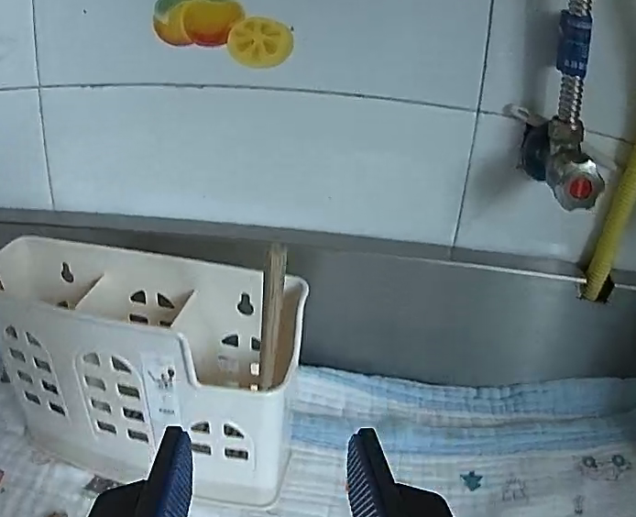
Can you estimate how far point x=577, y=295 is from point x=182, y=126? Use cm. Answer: 33 cm
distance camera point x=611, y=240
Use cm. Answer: 40 cm
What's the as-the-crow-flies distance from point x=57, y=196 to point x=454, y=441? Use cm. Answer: 37 cm
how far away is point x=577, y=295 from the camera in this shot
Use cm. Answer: 41 cm
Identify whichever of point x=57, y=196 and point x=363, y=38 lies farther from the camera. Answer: Point x=57, y=196
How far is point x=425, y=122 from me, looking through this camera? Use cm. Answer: 39 cm
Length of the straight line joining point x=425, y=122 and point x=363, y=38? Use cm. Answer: 7 cm
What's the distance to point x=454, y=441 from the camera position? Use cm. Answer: 40 cm
